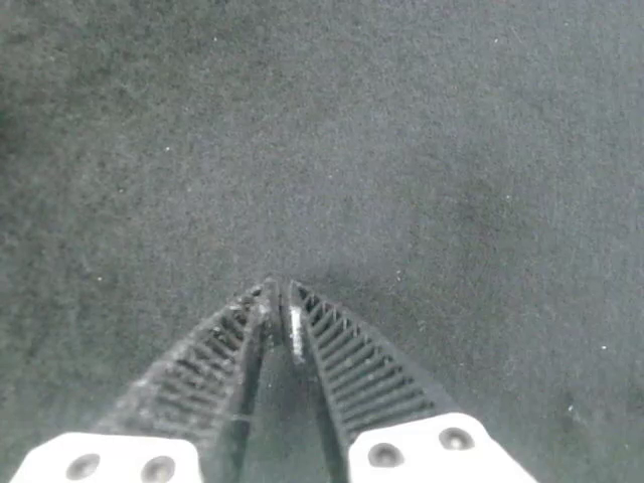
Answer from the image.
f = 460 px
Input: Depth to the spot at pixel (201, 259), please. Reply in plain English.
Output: Estimated at 14.8 cm.
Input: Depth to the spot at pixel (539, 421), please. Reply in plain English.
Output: Estimated at 18.8 cm.
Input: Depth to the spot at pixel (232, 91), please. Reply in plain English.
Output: Estimated at 16.1 cm.
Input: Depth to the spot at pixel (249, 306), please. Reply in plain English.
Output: Estimated at 11.8 cm.
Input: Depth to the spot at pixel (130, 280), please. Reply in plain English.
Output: Estimated at 14.0 cm.
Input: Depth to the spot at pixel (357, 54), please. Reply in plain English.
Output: Estimated at 18.2 cm.
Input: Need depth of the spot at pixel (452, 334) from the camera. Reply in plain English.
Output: The spot at pixel (452, 334) sits about 17.9 cm away.
